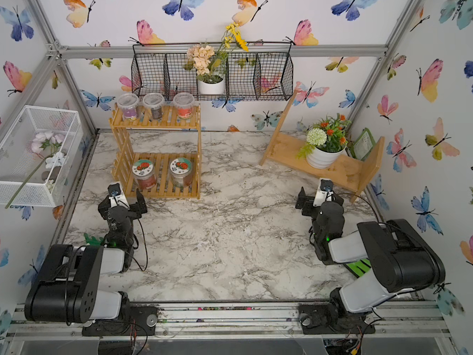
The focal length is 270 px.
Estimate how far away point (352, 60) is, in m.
1.010
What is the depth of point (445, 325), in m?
0.748
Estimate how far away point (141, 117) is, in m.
0.885
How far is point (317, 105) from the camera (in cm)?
115.4
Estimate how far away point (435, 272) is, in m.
0.456
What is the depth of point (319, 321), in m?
0.743
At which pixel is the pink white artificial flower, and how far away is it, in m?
(44, 143), 0.755 m
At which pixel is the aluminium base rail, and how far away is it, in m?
(421, 326), 0.747 m
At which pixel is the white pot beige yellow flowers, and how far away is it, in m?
(208, 61), 0.837 m
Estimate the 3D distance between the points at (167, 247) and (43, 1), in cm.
88.9
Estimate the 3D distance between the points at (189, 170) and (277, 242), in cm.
39.5
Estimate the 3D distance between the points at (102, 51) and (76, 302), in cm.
81.8
